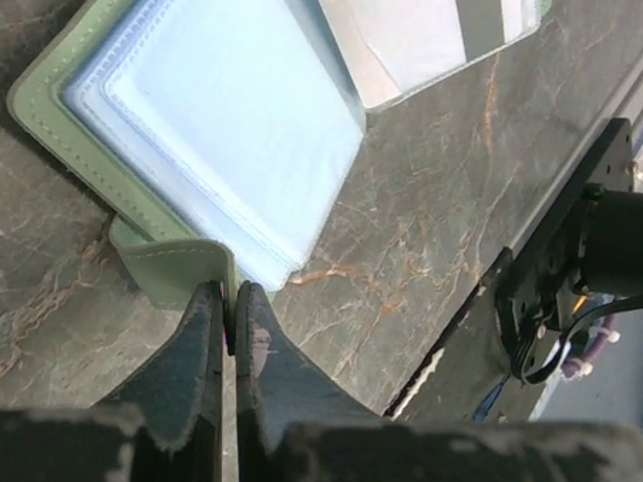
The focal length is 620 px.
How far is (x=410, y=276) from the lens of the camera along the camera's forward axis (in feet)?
0.872

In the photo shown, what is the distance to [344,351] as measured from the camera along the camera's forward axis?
23.7cm

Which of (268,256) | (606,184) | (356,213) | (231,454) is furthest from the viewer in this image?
(606,184)

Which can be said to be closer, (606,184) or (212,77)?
(212,77)

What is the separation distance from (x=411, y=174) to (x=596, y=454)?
0.225 metres

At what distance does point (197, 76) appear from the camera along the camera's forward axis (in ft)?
0.491

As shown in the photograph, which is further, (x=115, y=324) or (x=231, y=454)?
(x=115, y=324)

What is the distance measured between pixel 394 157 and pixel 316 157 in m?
0.061

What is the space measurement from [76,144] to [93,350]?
53mm

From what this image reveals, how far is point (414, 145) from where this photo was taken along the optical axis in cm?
25.4

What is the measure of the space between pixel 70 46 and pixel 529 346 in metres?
0.295

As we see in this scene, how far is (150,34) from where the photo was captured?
0.445 ft

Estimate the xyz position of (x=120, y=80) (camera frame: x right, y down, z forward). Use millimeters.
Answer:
(-45, -36, 132)

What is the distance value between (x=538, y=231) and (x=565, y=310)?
52 millimetres

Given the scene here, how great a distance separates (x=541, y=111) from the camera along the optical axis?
35.0 centimetres

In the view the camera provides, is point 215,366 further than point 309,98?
No

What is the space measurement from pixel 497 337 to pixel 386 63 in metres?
0.199

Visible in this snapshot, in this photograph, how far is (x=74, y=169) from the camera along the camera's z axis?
132 mm

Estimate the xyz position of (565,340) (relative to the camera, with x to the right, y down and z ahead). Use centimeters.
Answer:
(14.8, 6.1, 40.2)

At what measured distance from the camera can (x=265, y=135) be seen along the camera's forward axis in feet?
0.565

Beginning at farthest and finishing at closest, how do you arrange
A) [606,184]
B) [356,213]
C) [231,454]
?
1. [606,184]
2. [356,213]
3. [231,454]

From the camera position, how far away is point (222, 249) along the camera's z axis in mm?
142

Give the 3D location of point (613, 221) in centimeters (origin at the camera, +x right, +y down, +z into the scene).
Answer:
(16.3, -1.2, 37.1)
